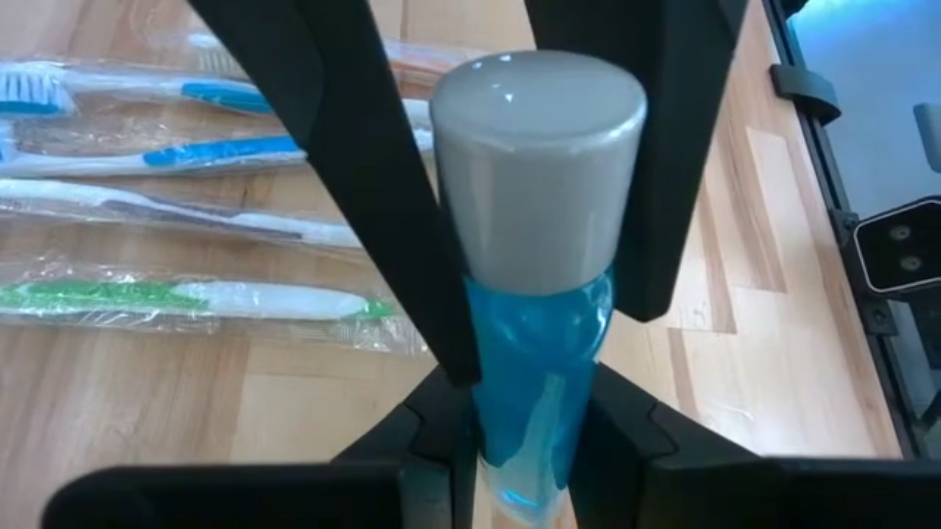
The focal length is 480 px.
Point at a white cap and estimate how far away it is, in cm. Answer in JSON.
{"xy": [537, 110], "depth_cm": 4.4}
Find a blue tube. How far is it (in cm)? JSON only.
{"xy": [540, 331], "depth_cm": 5.5}
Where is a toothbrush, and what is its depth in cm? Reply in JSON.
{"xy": [96, 200], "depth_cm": 14.9}
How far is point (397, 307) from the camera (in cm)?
18.1
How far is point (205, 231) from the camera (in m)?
0.16
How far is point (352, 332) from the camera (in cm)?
17.3
